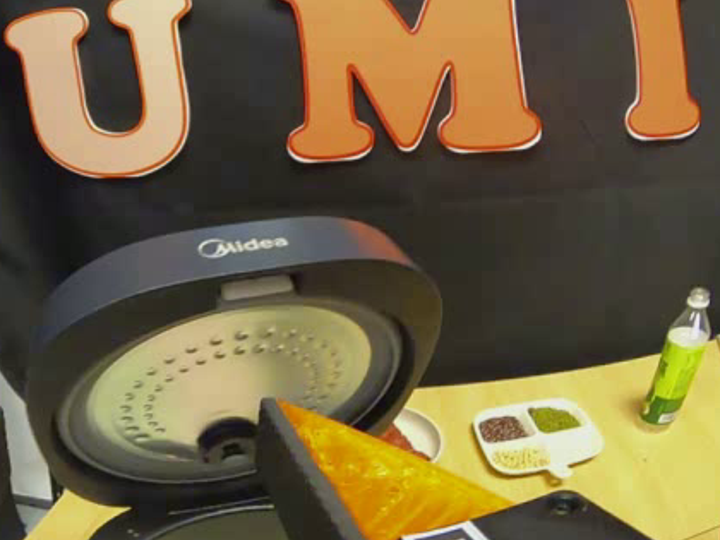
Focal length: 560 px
Operator: How far does the camera sit from the surface at (x=527, y=79)? Tell me briefly.
Robot: I'd estimate 0.717 m.
Operator: How far away from the viewer does the surface at (x=218, y=129) sit? Tell me briefly.
Robot: Estimated at 0.715 m.
Operator: From the camera's point of view, which is nearer: the surface at (x=124, y=359) or the surface at (x=11, y=321)? Tell me briefly.
Robot: Going with the surface at (x=124, y=359).
Operator: Let me know the depth of the surface at (x=328, y=105). Tell me briefly.
Robot: It's roughly 0.696 m from the lens.
Operator: What's the z-distance of the surface at (x=2, y=62) from the camera? Tell me briefly.
Robot: Roughly 0.718 m from the viewpoint.
Operator: how far away is the surface at (x=534, y=451) from the camera in this shot
Tell me briefly.
Robot: Depth: 0.623 m.
